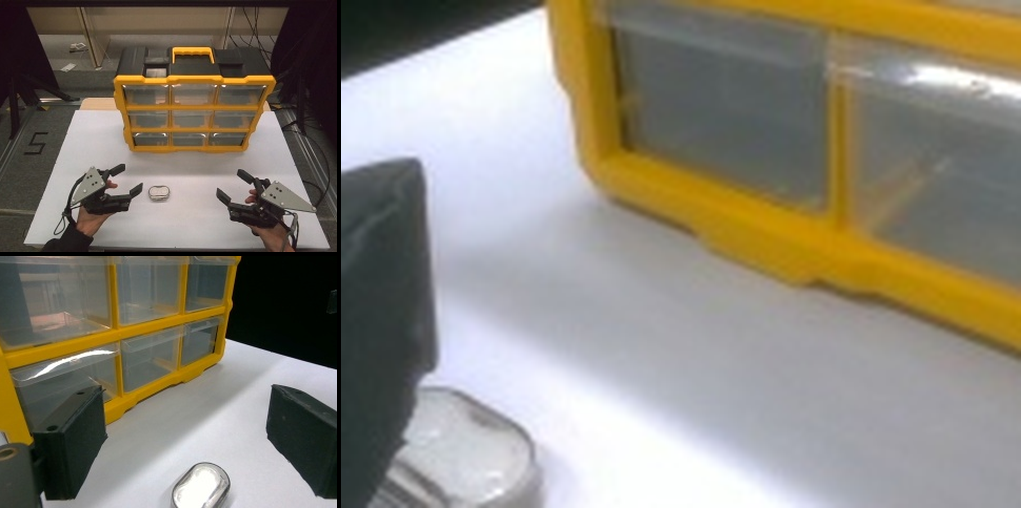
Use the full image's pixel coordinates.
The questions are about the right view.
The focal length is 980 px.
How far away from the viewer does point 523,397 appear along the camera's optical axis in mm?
345

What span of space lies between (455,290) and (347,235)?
33.1 cm

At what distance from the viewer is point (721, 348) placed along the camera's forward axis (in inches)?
14.10

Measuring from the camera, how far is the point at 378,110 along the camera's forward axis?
1.850ft

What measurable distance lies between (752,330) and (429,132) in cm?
25.5

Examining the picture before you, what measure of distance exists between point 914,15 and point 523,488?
0.608 ft

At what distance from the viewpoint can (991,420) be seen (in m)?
0.32

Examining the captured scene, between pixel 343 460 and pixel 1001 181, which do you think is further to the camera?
pixel 1001 181

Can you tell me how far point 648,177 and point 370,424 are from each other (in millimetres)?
342

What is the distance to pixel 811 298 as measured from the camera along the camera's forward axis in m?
0.38

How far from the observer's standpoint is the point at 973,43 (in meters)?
0.29

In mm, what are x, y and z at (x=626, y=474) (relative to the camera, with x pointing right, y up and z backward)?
(-16, -67, -310)

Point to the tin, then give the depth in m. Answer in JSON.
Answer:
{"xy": [455, 478], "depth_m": 0.291}

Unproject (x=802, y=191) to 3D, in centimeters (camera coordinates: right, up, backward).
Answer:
(4.8, 2.5, -38.0)

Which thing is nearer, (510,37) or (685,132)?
(685,132)

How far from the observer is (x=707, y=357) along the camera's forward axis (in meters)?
0.35

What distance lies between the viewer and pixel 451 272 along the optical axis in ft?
1.36
